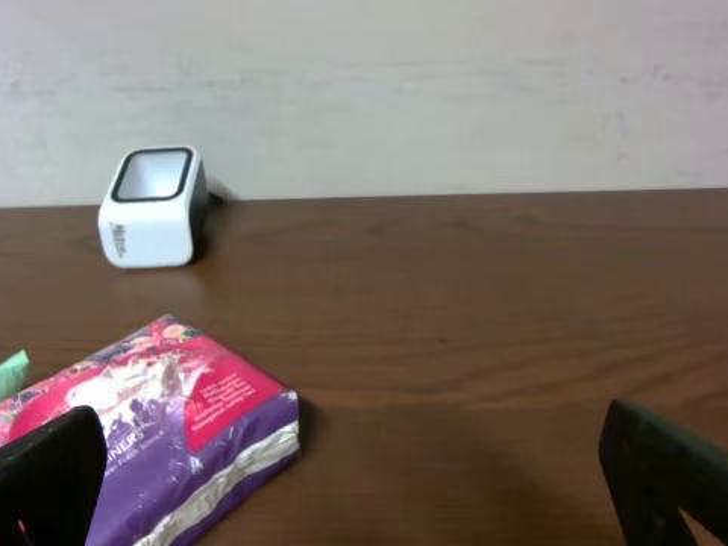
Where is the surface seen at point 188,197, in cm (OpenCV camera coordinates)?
(-16.7, -7.2, 46.3)

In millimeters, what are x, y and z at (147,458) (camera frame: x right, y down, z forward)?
(-97, 83, 217)

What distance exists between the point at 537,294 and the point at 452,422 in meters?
0.166

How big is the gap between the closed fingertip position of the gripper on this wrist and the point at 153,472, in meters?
0.158

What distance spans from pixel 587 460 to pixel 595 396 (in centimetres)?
5.5

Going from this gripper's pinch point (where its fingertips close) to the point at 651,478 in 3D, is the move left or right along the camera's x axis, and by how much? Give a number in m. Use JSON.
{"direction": "right", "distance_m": 0.052}

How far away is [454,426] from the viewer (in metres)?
0.305

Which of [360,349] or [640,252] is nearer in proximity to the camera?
[360,349]

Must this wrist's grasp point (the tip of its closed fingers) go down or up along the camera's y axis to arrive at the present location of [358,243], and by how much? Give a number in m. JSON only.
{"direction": "up", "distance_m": 0.065}

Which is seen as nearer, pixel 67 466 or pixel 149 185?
pixel 67 466

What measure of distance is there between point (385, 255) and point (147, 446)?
0.309 meters

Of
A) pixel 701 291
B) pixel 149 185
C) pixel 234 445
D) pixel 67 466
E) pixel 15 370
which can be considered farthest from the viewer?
pixel 149 185

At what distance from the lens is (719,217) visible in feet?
1.767

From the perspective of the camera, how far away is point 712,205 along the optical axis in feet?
1.853

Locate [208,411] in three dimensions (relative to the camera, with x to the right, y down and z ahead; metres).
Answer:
(-0.076, 0.068, 0.238)

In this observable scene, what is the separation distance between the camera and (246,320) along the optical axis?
1.321 ft

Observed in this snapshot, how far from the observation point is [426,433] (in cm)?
30.1

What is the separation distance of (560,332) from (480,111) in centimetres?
28.8

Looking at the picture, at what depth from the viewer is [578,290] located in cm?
42.8

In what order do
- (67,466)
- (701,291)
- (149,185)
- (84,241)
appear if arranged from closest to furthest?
1. (67,466)
2. (701,291)
3. (149,185)
4. (84,241)

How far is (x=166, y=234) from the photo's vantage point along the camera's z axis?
17.91 inches

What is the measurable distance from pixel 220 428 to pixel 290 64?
422 millimetres

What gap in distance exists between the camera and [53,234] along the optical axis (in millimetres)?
551

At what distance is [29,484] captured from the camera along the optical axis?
0.230 feet

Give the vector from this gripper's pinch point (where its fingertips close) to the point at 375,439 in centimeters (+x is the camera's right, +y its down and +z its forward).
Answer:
(1.0, 6.6, 20.4)

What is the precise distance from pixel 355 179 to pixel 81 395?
0.419 m
